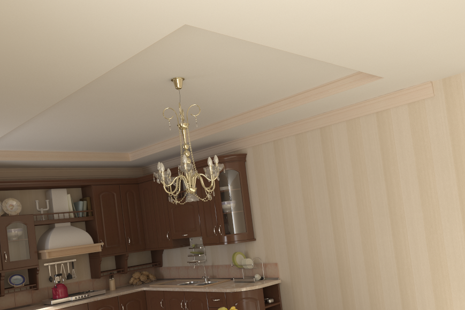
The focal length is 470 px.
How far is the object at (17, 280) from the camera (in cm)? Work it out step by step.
Opposite edges: (8, 280), (25, 280)
Real span: about 20.5 cm
Apparent span = 25 - 8 = 17 px
Distance = focal length * real span / apparent span = 470 * 20.5 / 17 = 566.8 cm
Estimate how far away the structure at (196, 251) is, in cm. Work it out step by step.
Opposite edges: (194, 237), (197, 265)
Real span: about 36.4 cm
Apparent span = sqrt((197 - 194)^2 + (265 - 237)^2) = 28 px
Distance = focal length * real span / apparent span = 470 * 36.4 / 28 = 611.0 cm
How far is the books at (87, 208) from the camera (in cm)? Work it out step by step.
Opposite edges: (85, 197), (87, 216)
Real span: about 24.8 cm
Apparent span = sqrt((87 - 85)^2 + (216 - 197)^2) = 19 px
Distance = focal length * real span / apparent span = 470 * 24.8 / 19 = 613.5 cm
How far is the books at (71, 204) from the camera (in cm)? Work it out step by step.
Opposite edges: (68, 193), (72, 217)
Real span: about 31.0 cm
Apparent span = sqrt((72 - 68)^2 + (217 - 193)^2) = 24 px
Distance = focal length * real span / apparent span = 470 * 31.0 / 24 = 607.1 cm
